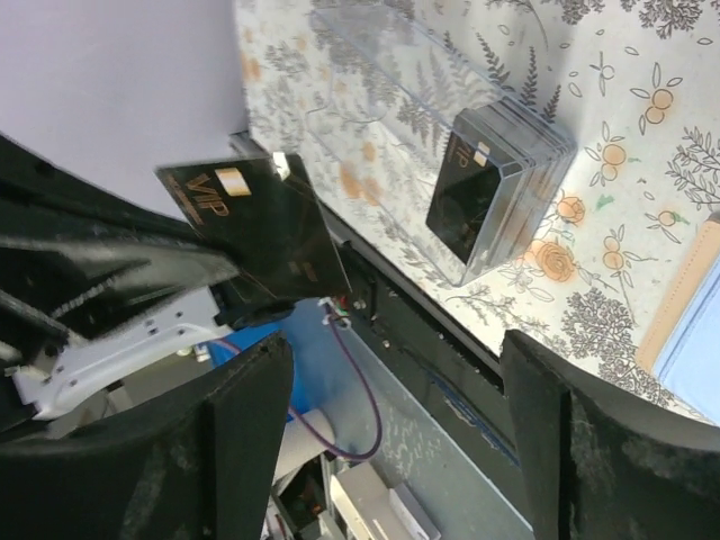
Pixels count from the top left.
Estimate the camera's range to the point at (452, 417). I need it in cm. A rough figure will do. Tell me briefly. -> Roughly 49 centimetres from the viewpoint.
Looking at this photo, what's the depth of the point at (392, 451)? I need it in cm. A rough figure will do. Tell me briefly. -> Roughly 68 centimetres from the viewpoint.
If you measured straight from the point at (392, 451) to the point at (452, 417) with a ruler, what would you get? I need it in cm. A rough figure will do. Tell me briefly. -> About 22 centimetres.
